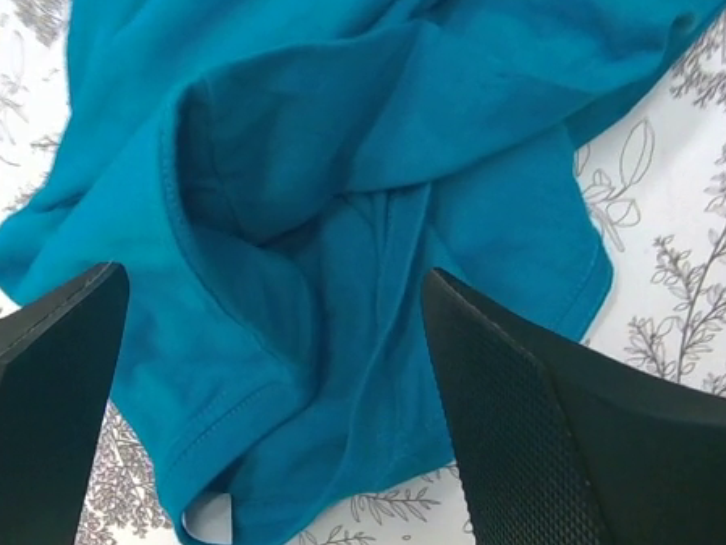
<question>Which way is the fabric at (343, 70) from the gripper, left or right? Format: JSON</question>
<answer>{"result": "right"}</answer>
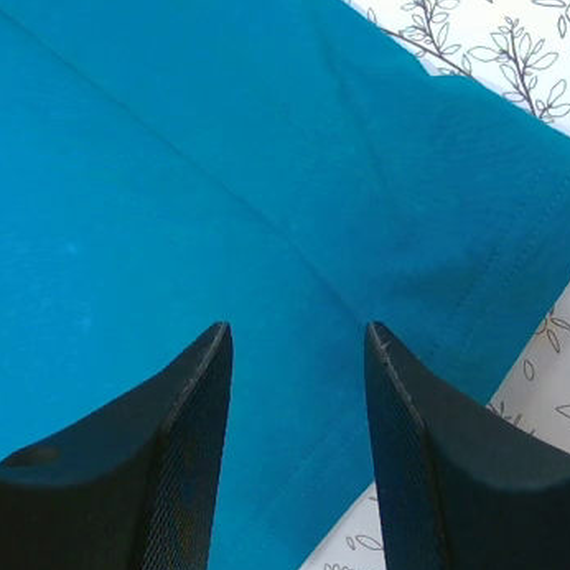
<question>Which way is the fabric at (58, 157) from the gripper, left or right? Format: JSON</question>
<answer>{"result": "left"}</answer>
